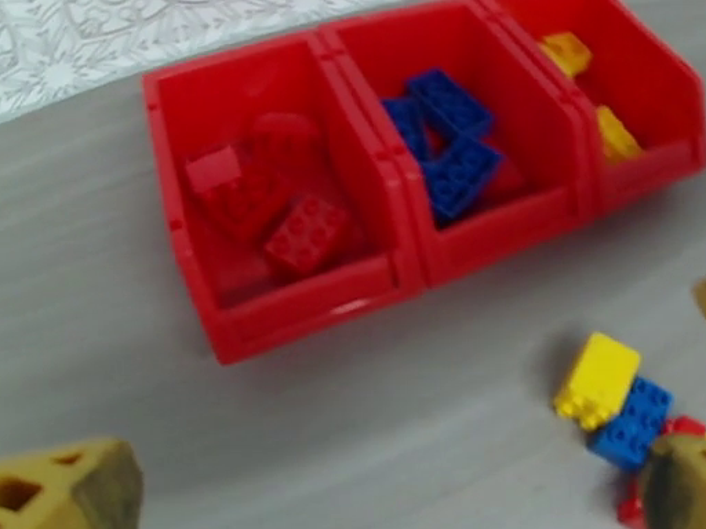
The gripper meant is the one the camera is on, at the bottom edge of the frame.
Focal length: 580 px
How far should I advance the hand so its fingertips are level with the yellow brick at [590, 396] (millimetres)? Estimated 139 mm.
If the hand keeps moving straight where it points, how far until the fingertips are level with the blue block at [452, 110] (millimetres)? Still 331 mm.
Could you work out how far sideways the hand needs to shift to line up with the blue block at [452, 110] (millimetres)? 53 mm right, more or less.
How far must I push the gripper forward so the fingertips line up with the red studded plastic brick at [304, 244] (millimetres)? About 231 mm, forward only.
How far is the blue brick at [621, 442] in front of your fingers, counting only the gripper's forward direction (millimetres)? About 119 mm, forward only.
sideways move needed to align with the red studded plastic brick at [304, 244] (millimetres)? Looks like 44 mm left.
